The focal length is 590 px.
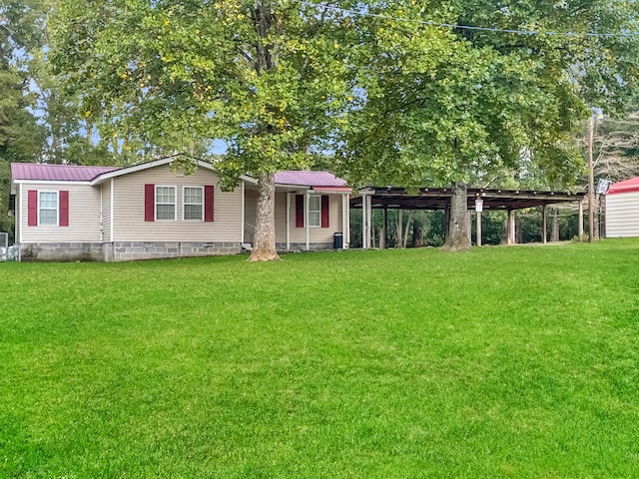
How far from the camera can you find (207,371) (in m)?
5.69

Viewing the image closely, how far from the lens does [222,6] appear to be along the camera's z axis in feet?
40.7

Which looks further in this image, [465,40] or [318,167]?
[318,167]

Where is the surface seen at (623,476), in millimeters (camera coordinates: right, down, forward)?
(2052, 1600, 3965)

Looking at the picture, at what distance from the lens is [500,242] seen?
1512 inches

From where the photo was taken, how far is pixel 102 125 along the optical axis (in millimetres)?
13352

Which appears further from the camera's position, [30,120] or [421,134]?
[30,120]

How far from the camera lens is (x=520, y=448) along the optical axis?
4.32 metres

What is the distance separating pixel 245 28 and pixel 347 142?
14.9ft

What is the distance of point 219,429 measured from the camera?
457 centimetres

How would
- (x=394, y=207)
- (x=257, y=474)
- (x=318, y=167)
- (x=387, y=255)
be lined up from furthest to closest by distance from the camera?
(x=318, y=167) > (x=394, y=207) > (x=387, y=255) > (x=257, y=474)

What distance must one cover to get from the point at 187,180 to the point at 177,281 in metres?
8.17

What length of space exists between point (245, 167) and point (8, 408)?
30.4ft

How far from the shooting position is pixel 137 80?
44.7 ft

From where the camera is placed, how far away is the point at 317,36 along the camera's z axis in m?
13.7

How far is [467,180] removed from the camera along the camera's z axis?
14.0m

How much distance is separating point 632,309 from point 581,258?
5.28 meters

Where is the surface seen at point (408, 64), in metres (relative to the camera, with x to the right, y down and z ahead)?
(1.93, -3.79, 12.71)

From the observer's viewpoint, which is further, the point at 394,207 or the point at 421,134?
the point at 394,207

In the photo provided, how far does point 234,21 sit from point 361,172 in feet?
18.9

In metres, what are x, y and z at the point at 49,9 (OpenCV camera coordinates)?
(-15.27, -13.01, 33.22)

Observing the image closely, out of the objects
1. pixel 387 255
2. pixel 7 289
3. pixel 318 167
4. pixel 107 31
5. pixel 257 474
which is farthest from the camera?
pixel 318 167

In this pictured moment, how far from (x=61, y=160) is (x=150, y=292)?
26.6 metres
